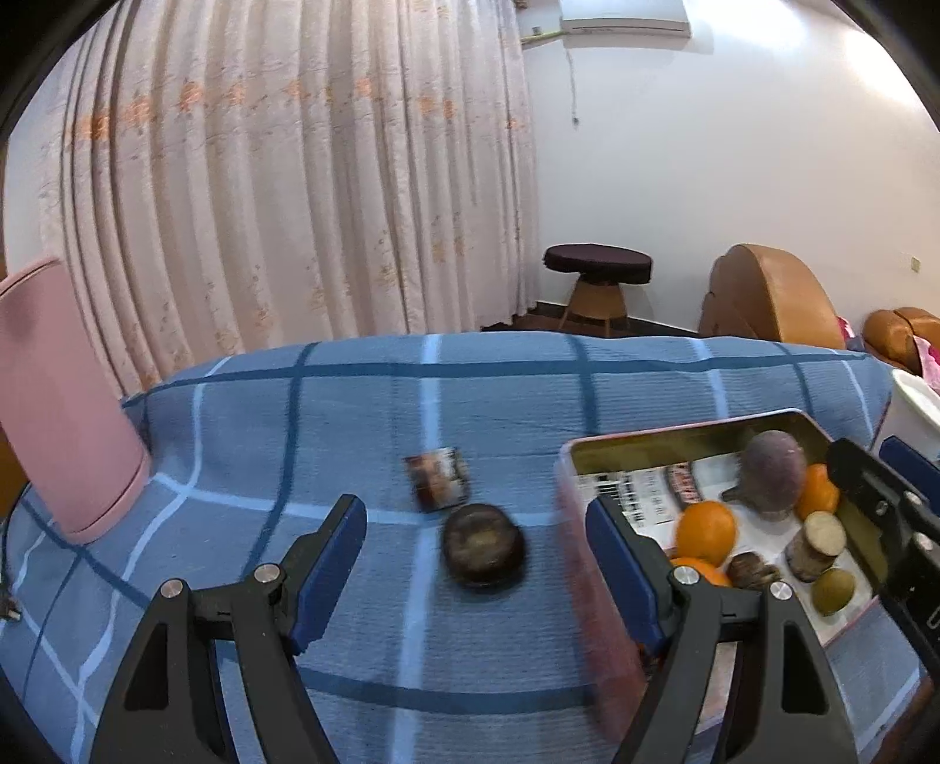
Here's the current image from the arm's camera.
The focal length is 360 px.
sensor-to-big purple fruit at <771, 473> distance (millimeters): 155
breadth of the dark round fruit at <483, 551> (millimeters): 40
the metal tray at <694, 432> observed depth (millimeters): 185
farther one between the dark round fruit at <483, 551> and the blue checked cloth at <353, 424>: blue checked cloth
